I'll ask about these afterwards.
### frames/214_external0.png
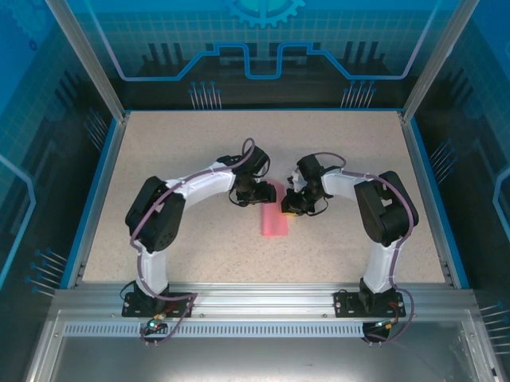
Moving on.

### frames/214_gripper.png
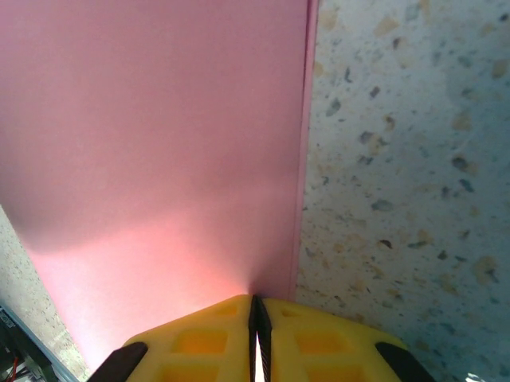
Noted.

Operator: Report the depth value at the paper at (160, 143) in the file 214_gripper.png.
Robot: about 9.0 cm
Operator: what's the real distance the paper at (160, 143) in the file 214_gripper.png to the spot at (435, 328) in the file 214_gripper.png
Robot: about 8.1 cm
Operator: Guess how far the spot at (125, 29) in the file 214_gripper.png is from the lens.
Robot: about 8.0 cm
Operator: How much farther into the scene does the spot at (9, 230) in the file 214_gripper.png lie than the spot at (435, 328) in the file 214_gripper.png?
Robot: about 16.5 cm
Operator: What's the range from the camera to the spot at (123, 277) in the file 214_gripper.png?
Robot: about 14.2 cm
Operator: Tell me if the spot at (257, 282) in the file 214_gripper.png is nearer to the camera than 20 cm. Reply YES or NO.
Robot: YES
